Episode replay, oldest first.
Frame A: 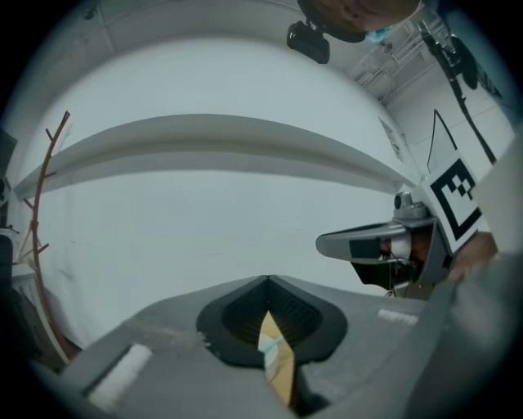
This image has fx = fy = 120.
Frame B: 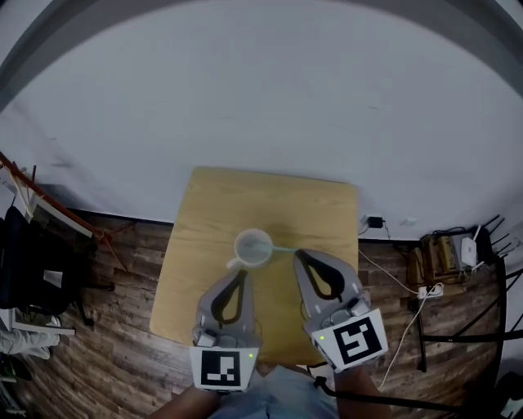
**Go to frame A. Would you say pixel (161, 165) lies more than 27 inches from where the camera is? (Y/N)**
N

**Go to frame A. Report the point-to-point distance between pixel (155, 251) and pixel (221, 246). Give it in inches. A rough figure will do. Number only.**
11

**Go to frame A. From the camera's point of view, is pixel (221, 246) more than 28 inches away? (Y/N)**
N

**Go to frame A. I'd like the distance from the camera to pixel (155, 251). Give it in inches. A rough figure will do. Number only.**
15

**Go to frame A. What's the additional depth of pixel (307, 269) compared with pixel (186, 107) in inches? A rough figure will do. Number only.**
8

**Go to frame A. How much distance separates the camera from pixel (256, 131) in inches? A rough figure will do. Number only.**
18

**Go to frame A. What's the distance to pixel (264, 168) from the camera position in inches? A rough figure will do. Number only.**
21

